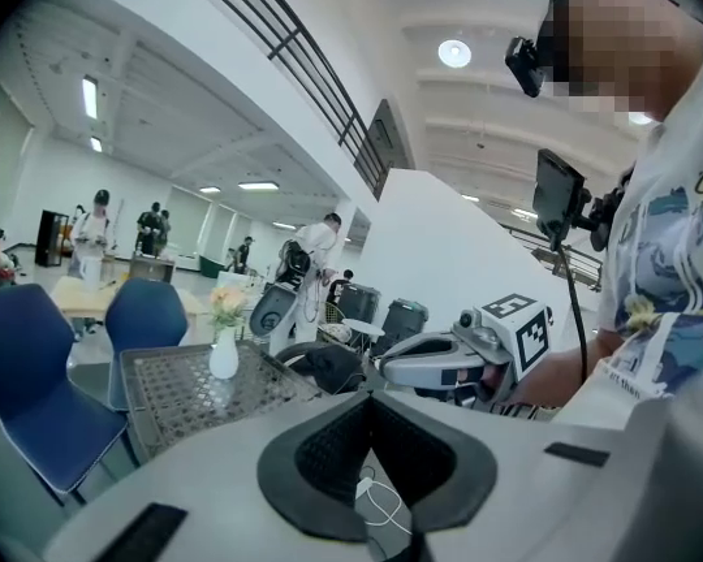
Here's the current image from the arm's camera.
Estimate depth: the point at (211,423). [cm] 41.5 cm.
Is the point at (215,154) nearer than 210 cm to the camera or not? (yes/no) No.
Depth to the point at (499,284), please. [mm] 2865 mm.
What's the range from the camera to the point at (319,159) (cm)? 230.1 cm.
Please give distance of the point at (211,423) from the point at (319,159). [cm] 270.8 cm.
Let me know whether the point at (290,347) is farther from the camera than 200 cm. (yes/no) No.
